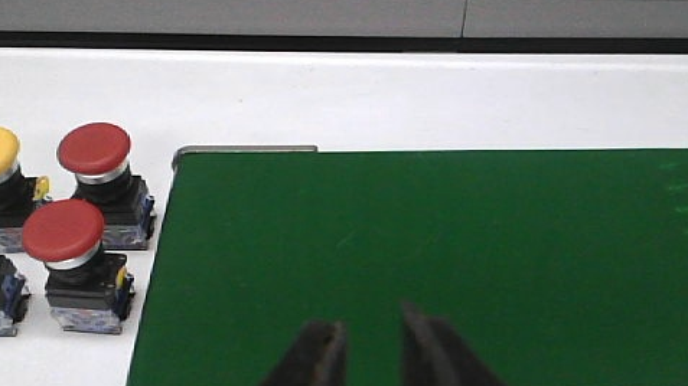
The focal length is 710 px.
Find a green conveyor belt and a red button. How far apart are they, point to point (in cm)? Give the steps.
Green conveyor belt: at (615, 270), depth ≈ 34.0 cm
Red button: at (95, 147), depth ≈ 38.3 cm
Difference in the image plane ≈ 27.2 cm
Depth difference = 38.3 − 34.0 = 4.3 cm
Straight-line distance = √(difference in the image plane² + depth difference²) = √(27.2² + 4.3²) = 27.5 cm
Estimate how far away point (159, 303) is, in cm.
32.5
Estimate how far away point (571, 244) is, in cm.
35.1
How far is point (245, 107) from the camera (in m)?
0.521
